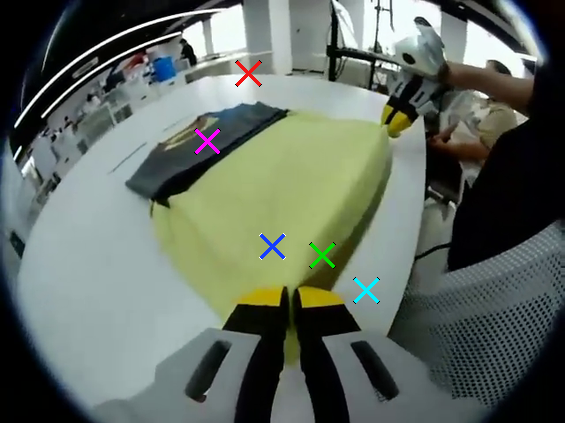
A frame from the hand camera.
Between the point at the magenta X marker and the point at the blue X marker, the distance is 0.25 m.
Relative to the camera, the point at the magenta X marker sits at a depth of 0.30 m.
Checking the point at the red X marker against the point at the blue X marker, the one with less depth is the point at the blue X marker.
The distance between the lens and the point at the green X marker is 0.14 m.
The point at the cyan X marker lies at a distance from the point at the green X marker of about 0.05 m.
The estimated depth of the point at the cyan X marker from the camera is 0.14 m.
